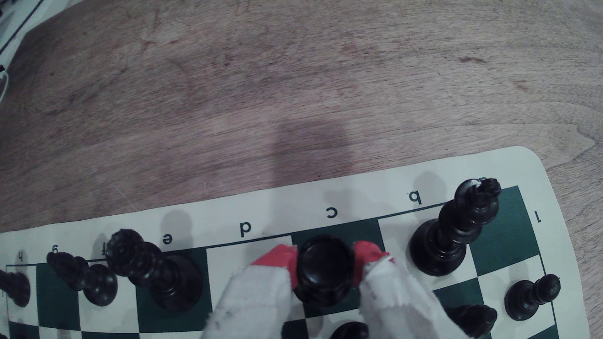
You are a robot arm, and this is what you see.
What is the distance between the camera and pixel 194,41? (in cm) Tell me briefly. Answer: Depth: 22.8 cm.
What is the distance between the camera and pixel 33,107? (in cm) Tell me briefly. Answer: Depth: 21.5 cm.
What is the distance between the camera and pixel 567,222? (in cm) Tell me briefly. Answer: Depth: 16.1 cm.
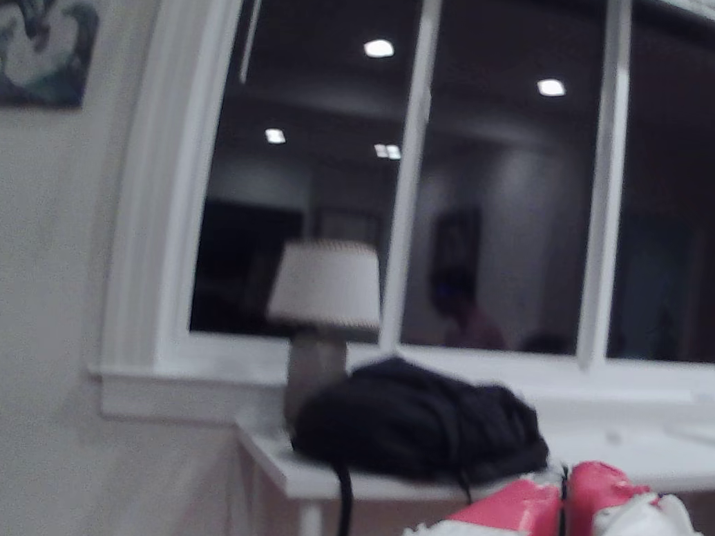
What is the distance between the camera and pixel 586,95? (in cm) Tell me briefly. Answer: Depth: 221.3 cm.
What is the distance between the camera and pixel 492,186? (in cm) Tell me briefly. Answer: Depth: 214.1 cm.
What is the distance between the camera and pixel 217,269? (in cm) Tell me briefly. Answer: Depth: 196.4 cm.
